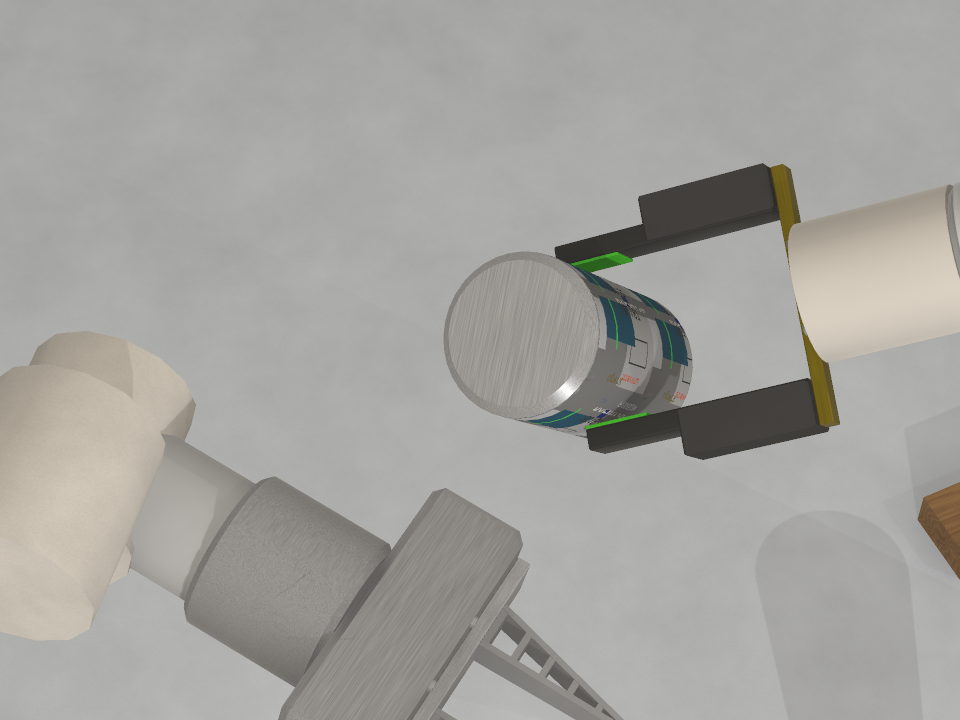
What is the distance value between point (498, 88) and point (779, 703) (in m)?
0.437

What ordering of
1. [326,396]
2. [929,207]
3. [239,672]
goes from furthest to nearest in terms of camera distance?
[326,396] > [239,672] > [929,207]

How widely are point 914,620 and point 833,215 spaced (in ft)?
1.188

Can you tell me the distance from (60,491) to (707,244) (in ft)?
1.978

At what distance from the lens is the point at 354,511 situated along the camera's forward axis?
1339 mm

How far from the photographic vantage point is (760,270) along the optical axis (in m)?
1.440

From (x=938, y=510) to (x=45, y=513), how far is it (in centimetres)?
55.8

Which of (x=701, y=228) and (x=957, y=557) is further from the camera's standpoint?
(x=957, y=557)

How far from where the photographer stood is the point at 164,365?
3.418ft

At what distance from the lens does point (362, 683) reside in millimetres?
982

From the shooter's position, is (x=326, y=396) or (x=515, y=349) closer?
(x=515, y=349)

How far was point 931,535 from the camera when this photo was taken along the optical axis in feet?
4.367

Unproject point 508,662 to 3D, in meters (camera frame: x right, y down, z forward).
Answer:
(0.011, 0.121, 1.022)

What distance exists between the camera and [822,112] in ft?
4.964

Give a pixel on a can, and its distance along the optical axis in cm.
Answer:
[562, 345], 99.2 cm

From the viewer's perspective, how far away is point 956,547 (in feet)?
4.291

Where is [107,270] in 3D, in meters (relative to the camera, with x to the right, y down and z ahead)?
(-0.209, -0.050, 1.434)

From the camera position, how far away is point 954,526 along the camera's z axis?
1.313 m
